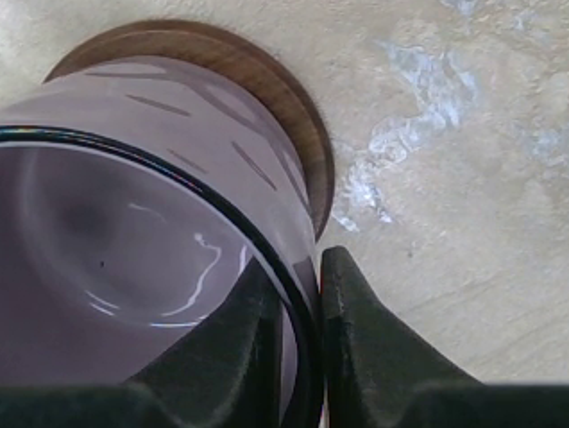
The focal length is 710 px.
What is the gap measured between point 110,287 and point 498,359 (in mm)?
127

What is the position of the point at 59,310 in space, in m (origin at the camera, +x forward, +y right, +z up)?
(0.182, -0.057, -0.024)

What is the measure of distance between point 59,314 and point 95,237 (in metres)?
0.022

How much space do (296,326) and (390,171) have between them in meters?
0.097

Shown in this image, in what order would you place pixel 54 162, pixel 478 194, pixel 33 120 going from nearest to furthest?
1. pixel 33 120
2. pixel 54 162
3. pixel 478 194

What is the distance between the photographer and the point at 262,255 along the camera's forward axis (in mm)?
112

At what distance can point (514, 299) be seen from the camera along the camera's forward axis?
22.0cm

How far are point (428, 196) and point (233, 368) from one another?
132mm

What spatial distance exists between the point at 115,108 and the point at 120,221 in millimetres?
68

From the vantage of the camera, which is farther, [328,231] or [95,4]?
[328,231]

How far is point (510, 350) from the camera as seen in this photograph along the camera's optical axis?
0.751ft

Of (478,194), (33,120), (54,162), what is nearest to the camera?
(33,120)

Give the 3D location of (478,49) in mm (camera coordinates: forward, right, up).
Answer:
(184, 52, 44)

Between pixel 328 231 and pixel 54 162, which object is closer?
pixel 54 162

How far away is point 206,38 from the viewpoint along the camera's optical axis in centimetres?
18.2

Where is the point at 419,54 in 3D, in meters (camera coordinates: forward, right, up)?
(0.186, 0.036, 0.043)

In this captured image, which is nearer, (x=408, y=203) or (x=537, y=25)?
(x=537, y=25)

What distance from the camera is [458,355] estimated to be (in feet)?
0.760

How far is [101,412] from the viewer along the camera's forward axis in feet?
0.114

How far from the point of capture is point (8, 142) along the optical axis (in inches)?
4.17

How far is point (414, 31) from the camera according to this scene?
183 mm

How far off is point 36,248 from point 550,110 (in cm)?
14.1

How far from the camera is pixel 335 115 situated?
0.645ft
